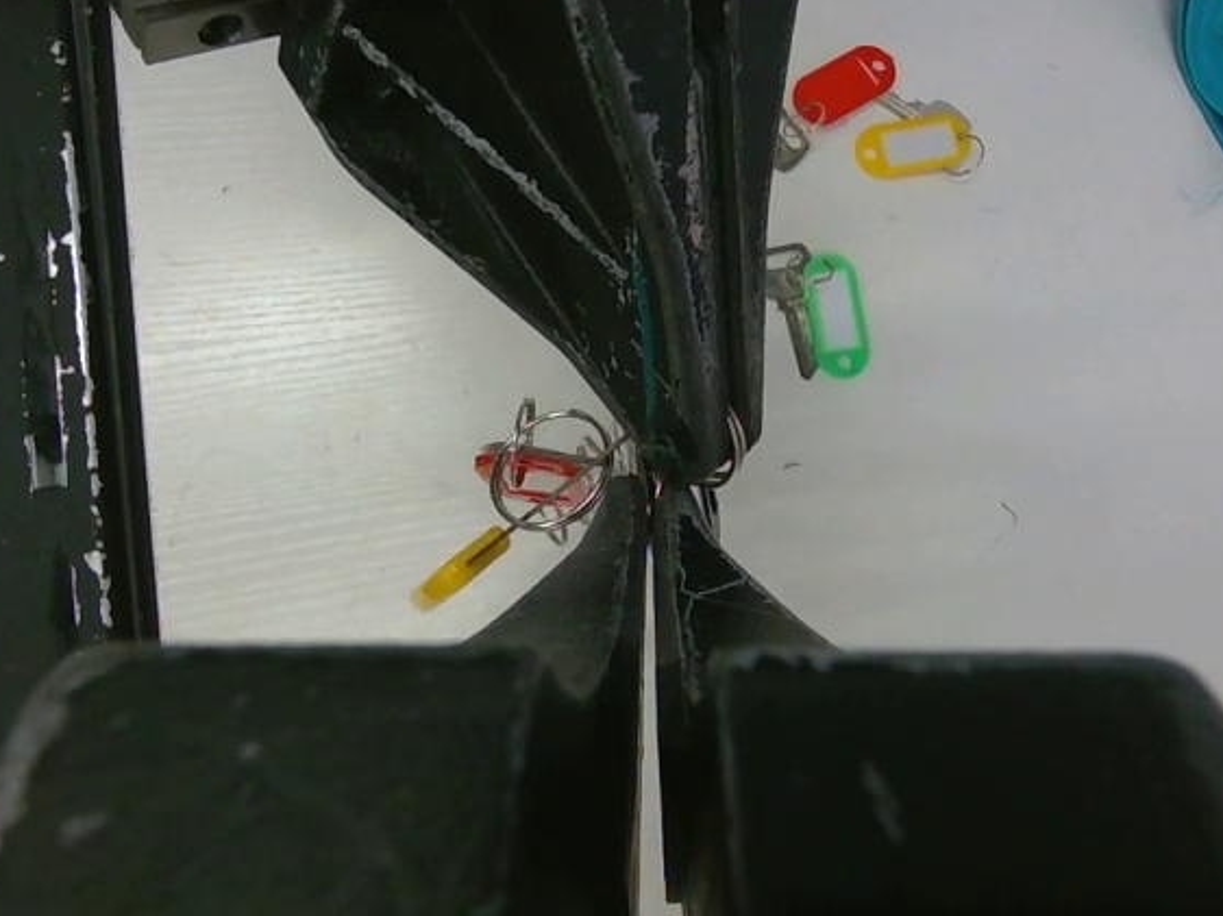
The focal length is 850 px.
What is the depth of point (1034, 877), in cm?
3.0
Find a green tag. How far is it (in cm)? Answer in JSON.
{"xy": [830, 279], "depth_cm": 32.8}
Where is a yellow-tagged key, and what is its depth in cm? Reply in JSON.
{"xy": [458, 573], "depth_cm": 29.2}
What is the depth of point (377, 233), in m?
0.30
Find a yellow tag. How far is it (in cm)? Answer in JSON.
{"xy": [917, 144], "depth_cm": 34.1}
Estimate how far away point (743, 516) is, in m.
0.31
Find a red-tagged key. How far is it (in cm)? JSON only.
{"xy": [841, 88], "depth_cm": 33.6}
